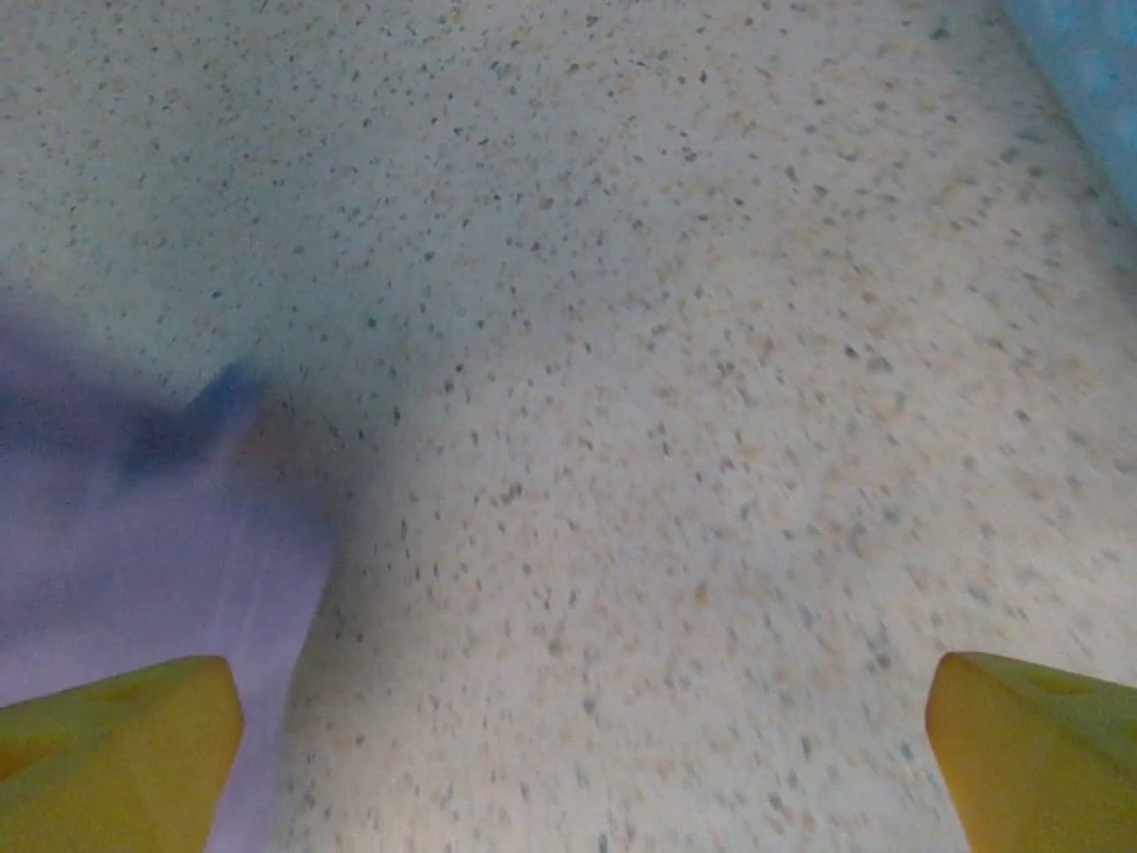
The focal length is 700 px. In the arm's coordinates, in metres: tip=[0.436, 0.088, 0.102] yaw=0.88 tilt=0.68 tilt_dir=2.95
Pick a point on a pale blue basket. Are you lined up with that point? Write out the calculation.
Pale blue basket: pixel (1084, 39)
Going straight down, the gripper lands at: (710, 612)
Offset right in the image ≈ 0.085 m
Offset up in the image ≈ 0.120 m
Image right, in the arm's axes = (cos(yaw), sin(yaw)) = (cos(0.88), sin(0.88)) = (0.637, 0.771)
Image up, in the arm's axes = (-sin(yaw), cos(yaw)) = (-0.771, 0.637)
Move = offset right × image right + offset up × image up = 0.085 × (0.637, 0.771) + 0.120 × (-0.771, 0.637) = (-0.038, 0.142) m
Goal = tip + move = (0.436, 0.088) + (-0.038, 0.142) = (0.398, 0.230) m
Length of the move = √((-0.038)² + 0.142²) = 0.147 m
Lined up (within 0.02 m)? 0.147 ≥ 0.02, so no
